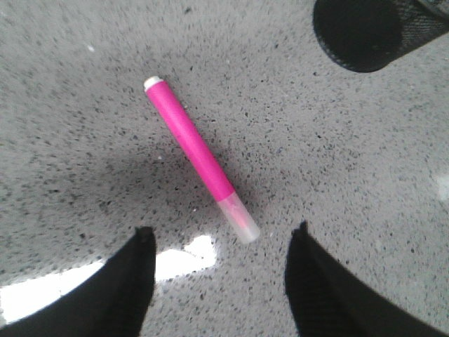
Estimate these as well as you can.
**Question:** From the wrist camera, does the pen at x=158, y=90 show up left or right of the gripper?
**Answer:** Left

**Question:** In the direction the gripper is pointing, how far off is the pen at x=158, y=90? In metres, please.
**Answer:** Approximately 0.136 m

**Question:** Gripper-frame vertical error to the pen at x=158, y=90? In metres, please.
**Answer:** Up 0.030 m

